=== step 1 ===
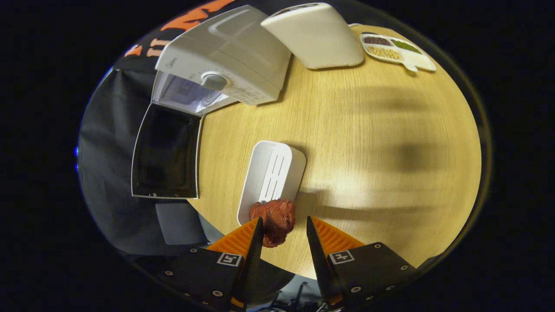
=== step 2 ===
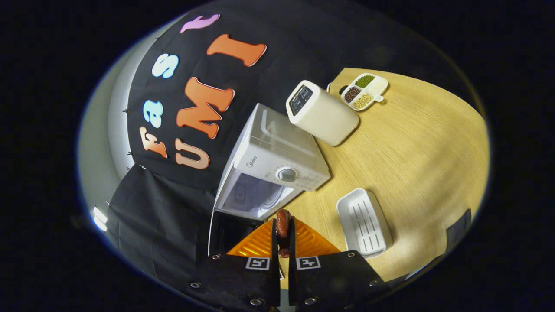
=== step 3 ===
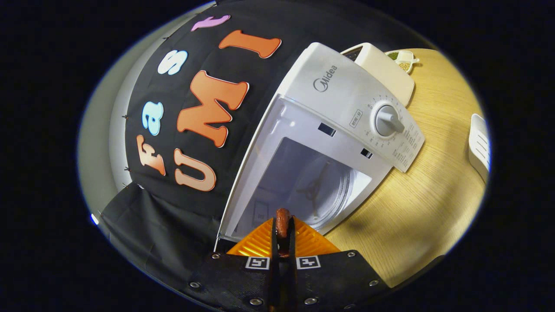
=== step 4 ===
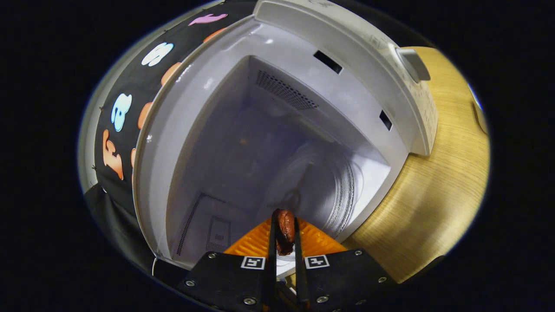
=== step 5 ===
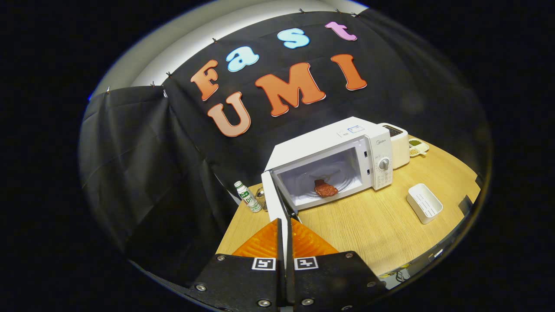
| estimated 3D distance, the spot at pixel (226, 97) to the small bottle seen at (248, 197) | 0.705 meters |
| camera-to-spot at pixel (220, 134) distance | 0.914 meters |
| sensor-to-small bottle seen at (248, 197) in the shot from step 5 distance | 0.592 meters |
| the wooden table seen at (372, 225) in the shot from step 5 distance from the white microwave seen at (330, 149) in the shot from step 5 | 0.300 meters |
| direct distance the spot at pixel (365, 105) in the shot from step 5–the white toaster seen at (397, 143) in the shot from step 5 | 0.428 meters |
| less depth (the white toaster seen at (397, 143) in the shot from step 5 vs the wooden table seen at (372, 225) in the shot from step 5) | The wooden table |
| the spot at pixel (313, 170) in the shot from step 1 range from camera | 0.230 meters |
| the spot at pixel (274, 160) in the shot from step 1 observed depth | 0.241 meters |
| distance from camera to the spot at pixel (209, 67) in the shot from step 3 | 0.423 meters |
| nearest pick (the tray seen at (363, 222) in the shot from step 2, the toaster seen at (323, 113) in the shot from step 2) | The tray |
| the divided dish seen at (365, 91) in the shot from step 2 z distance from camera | 0.336 meters |
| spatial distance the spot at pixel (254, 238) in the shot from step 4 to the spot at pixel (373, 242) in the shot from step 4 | 0.158 meters |
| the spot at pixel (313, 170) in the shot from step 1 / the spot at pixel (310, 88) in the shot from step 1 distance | 0.180 meters |
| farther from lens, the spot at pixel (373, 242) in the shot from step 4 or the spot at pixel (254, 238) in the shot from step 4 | The spot at pixel (373, 242) in the shot from step 4 |
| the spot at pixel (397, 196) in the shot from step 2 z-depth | 0.200 meters |
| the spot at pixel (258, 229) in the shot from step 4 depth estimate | 0.106 meters |
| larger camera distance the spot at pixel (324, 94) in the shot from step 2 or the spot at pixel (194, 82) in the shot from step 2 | The spot at pixel (194, 82) in the shot from step 2 |
